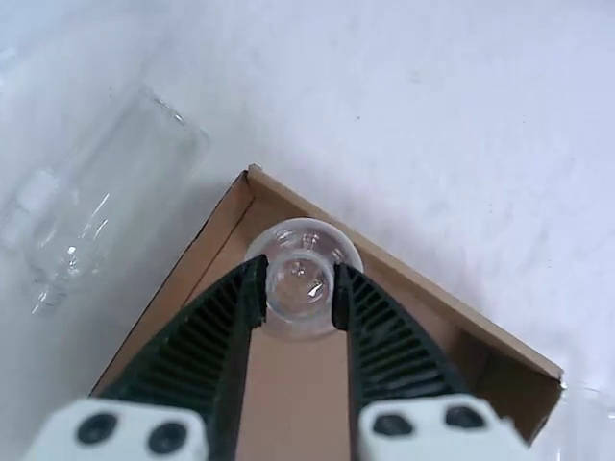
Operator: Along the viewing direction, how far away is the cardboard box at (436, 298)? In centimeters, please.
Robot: 18.2 cm
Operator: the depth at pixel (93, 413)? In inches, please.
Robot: 2.9 in
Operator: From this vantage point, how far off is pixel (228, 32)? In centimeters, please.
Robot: 23.4 cm
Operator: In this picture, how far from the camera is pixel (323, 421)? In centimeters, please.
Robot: 22.2 cm
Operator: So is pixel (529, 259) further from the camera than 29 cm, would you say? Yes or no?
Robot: No
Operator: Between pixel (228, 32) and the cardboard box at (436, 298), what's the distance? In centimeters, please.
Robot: 17.5 cm
